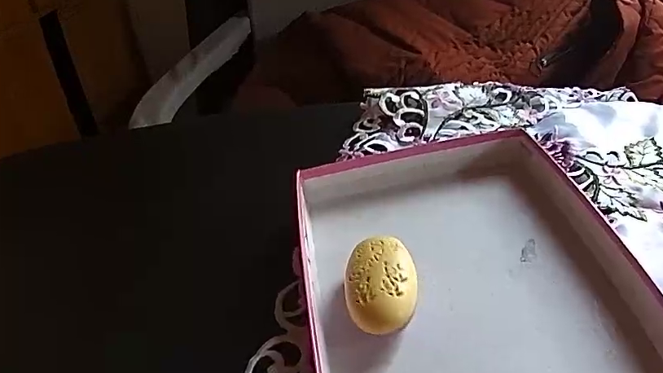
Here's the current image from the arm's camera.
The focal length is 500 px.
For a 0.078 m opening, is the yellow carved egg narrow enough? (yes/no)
yes
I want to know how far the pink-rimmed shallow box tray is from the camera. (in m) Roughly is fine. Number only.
0.30
